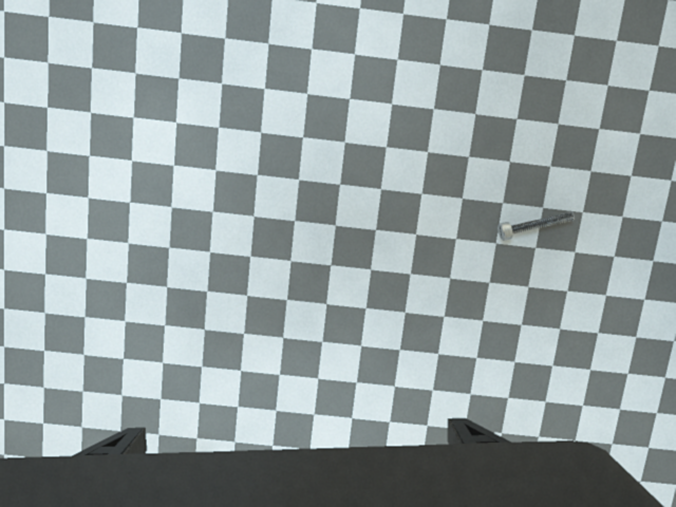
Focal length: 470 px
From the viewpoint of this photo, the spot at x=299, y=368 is 158 millimeters away.
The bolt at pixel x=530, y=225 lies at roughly 147 millimeters from the camera.
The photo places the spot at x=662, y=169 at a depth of 149 millimeters.
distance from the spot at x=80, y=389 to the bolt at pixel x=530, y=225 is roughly 158 millimeters
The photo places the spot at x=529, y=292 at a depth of 155 millimeters.
